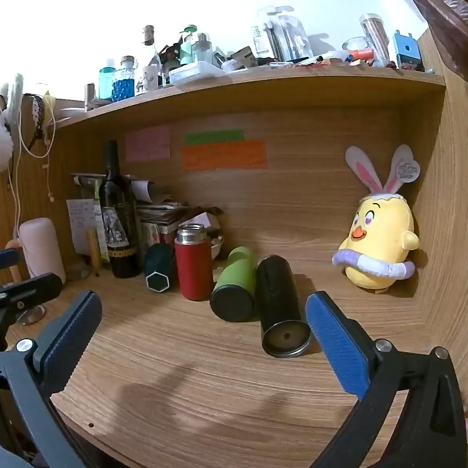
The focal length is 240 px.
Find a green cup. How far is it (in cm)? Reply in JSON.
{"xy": [232, 295], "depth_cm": 34.2}
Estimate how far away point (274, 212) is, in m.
0.548
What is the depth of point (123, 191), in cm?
48.7
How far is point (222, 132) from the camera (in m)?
0.542
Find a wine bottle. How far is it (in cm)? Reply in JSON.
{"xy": [116, 201], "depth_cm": 48.0}
